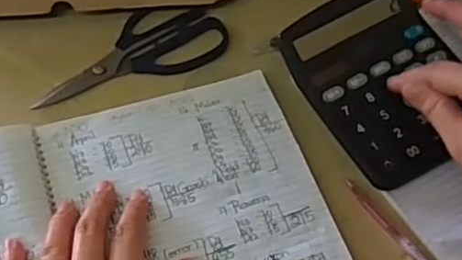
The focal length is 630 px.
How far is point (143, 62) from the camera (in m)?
0.51
